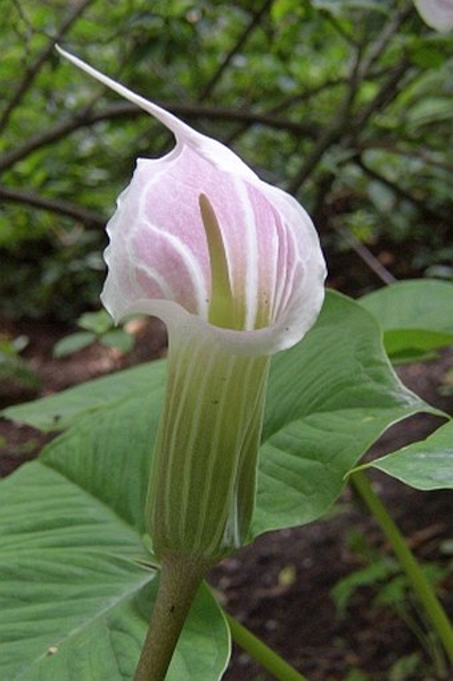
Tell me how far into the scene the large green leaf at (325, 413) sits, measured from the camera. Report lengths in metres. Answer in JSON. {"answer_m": 0.38}
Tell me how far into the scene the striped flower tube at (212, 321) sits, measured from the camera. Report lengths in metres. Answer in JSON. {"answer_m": 0.32}
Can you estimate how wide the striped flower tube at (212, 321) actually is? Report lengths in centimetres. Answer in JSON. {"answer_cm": 5}
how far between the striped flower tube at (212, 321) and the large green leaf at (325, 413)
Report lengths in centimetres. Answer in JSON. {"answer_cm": 7}
